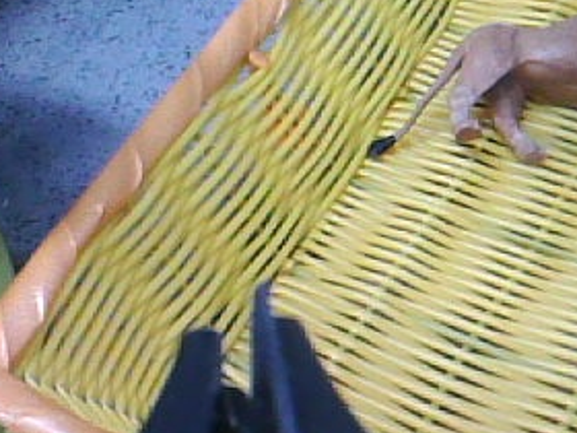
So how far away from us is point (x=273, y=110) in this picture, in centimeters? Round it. 34 cm
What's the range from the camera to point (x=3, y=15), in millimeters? 430 mm
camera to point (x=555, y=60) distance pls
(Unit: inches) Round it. 14 in
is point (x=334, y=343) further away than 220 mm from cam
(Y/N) Y
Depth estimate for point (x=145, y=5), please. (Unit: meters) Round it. 0.43 m
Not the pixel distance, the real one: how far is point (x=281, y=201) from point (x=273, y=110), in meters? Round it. 0.03 m
